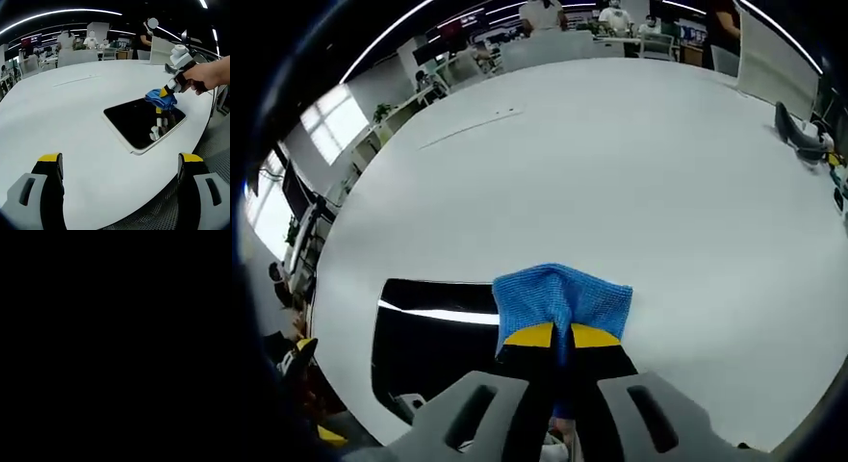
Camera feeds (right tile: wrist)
From the lens, pixel 690,174 is about 0.186m away.
In camera coordinates, pixel 621,235 has a depth of 0.164m.
The camera depth at the blue cleaning cloth seen at 561,299 is 0.114m.
The distance between the lens and pixel 694,343 is 0.104m.
The distance separating pixel 634,74 and the blue cleaning cloth seen at 561,299 is roughly 0.650m.
